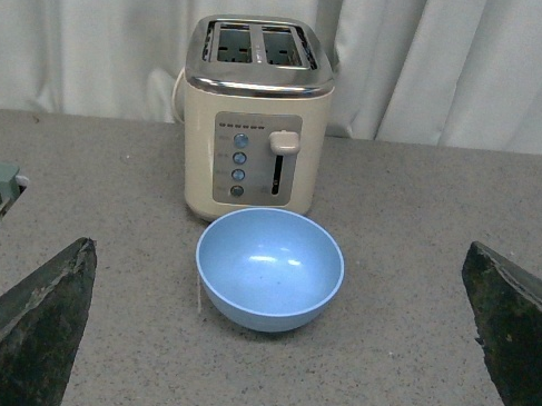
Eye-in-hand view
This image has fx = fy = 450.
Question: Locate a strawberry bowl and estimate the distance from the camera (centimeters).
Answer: I can't spot any strawberry bowl.

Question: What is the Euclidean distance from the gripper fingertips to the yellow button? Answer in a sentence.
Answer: I don't see the yellow button anywhere in the frame.

